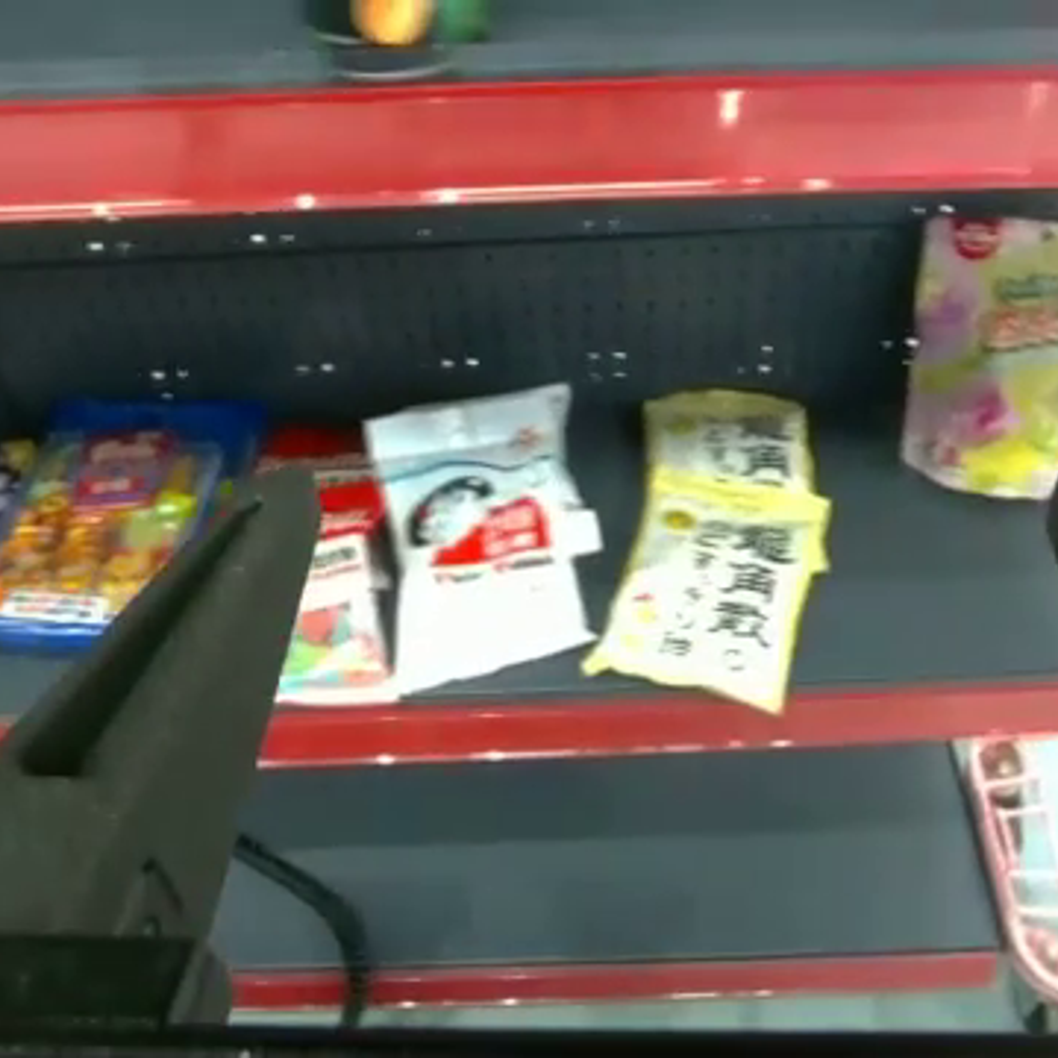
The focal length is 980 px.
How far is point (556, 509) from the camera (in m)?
0.722
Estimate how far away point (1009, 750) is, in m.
1.065
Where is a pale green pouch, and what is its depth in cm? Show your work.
Location: (1027, 348)
Endpoints: (1017, 499), (1045, 221)
Size in pixels = sqrt((1045 - 1017)**2 + (499 - 221)**2) = 279 px
Actual size ~ 20.9 cm
Depth = focal length * actual size / size in pixels = 980 * 20.9 / 279 = 73.4 cm
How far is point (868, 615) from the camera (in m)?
0.711
